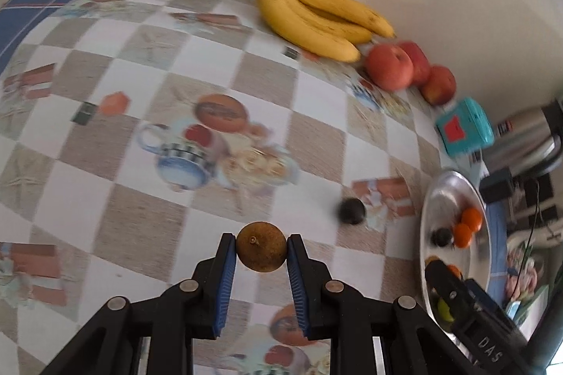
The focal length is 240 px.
Judging by the image, how wide do you think the brown kiwi is?

The estimated width of the brown kiwi is 2.4 cm.

Work out how far the teal box is from the camera's viewpoint.

Relative to the camera, the teal box sits at a depth of 28.7 cm.

the depth at the brown kiwi?

The brown kiwi appears at a camera distance of 10.7 cm.

